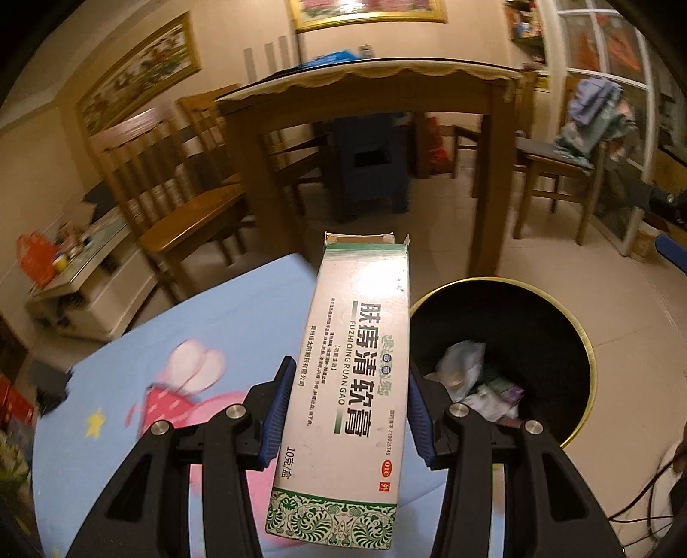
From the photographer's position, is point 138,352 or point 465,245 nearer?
point 138,352

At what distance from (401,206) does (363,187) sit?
0.244 meters

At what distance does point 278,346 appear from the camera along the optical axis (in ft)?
0.839

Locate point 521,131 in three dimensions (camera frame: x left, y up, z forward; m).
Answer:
(-1.126, 1.050, 1.146)

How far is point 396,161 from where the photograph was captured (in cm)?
119.6

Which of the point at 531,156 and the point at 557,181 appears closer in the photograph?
the point at 531,156

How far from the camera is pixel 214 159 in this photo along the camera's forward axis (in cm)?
100.3

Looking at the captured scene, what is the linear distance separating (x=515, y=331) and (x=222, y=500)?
0.405 meters

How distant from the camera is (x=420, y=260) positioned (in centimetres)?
107.0

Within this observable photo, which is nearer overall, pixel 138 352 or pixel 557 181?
pixel 138 352

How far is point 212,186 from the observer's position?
3.425ft

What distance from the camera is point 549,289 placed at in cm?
81.1

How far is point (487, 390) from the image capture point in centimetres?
35.2

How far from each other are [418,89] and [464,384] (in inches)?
25.85

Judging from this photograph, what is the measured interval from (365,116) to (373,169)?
0.281 meters

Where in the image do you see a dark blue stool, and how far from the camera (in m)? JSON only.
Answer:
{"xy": [369, 168], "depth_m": 1.207}

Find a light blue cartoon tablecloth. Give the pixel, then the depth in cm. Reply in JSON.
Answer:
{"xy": [180, 343], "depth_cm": 27.1}

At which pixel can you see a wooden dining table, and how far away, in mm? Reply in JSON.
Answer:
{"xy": [369, 89], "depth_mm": 495}

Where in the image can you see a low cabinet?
[86, 283]

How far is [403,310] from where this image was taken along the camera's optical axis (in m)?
0.121

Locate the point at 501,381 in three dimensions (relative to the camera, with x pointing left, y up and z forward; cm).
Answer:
(-26.0, -14.2, 36.6)
